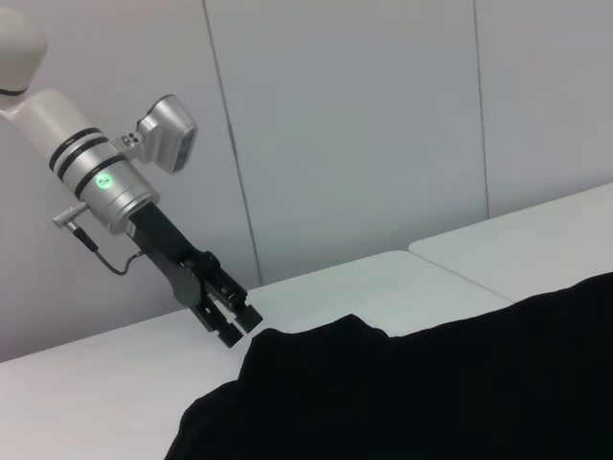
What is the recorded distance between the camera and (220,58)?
78.0 centimetres

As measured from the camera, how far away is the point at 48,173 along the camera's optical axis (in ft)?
2.481

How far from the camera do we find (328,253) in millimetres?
899

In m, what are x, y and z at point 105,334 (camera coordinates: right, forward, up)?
(-0.260, 0.736, -0.130)

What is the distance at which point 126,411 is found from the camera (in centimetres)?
55.2

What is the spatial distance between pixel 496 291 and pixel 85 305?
546 millimetres

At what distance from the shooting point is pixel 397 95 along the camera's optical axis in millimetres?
859

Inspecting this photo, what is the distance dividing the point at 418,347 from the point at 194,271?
0.225 meters

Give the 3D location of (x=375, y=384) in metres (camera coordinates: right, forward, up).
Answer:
(0.056, 0.511, -0.135)

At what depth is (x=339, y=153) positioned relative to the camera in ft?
2.822

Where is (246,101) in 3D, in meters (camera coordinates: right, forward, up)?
(-0.091, 0.804, 0.181)

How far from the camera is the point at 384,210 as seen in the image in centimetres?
90.5

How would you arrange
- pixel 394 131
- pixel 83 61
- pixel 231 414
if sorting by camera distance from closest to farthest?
1. pixel 231 414
2. pixel 83 61
3. pixel 394 131

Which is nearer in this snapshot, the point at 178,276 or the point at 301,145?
the point at 178,276

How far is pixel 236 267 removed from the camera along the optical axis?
864 mm

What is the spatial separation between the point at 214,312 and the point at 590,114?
0.730 meters

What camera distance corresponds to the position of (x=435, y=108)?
0.882 meters

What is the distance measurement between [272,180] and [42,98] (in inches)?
14.64

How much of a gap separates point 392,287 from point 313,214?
20.5 centimetres

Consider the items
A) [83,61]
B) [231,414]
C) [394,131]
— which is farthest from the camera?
[394,131]

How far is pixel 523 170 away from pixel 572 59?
0.601 feet

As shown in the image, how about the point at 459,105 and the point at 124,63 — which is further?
the point at 459,105

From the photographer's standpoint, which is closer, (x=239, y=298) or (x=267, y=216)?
(x=239, y=298)
